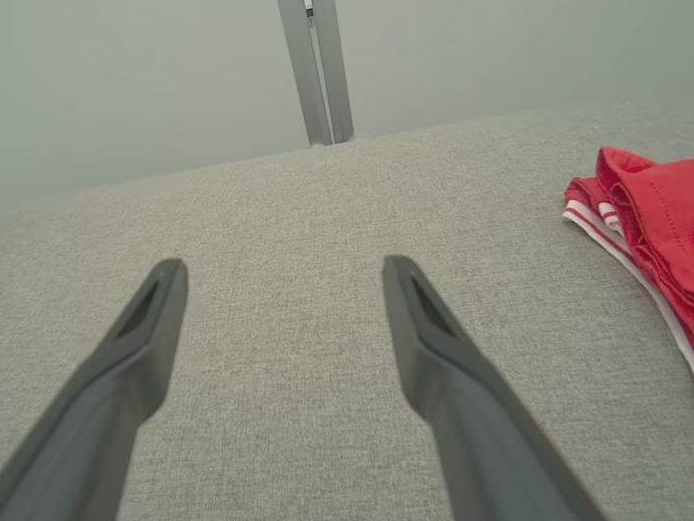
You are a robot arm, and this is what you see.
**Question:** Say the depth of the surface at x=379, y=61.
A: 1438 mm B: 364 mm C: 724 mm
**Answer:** C: 724 mm

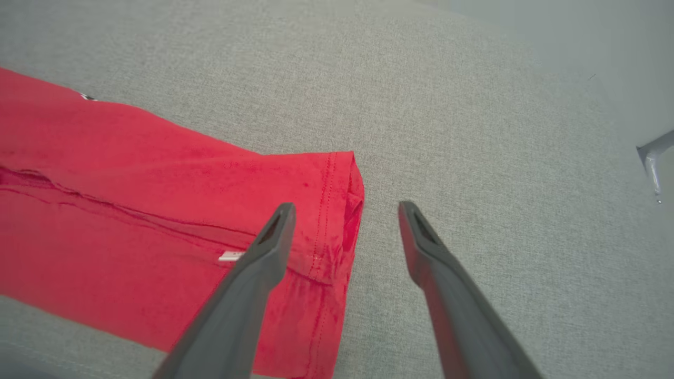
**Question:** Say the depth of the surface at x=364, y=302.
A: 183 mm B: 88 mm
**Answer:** A: 183 mm

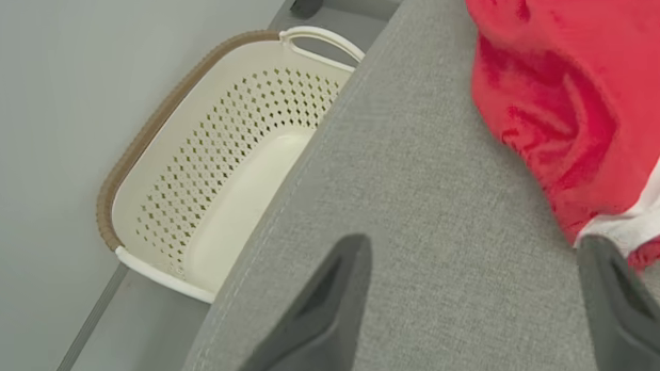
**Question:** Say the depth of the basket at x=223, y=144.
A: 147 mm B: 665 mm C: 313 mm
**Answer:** B: 665 mm

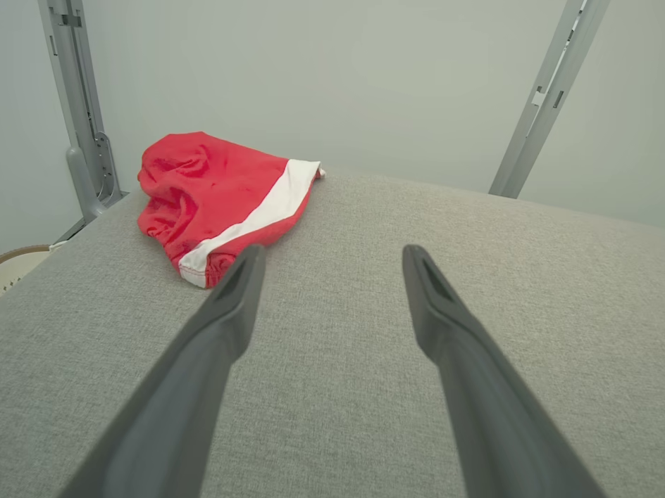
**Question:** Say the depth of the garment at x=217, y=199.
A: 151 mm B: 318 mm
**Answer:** B: 318 mm

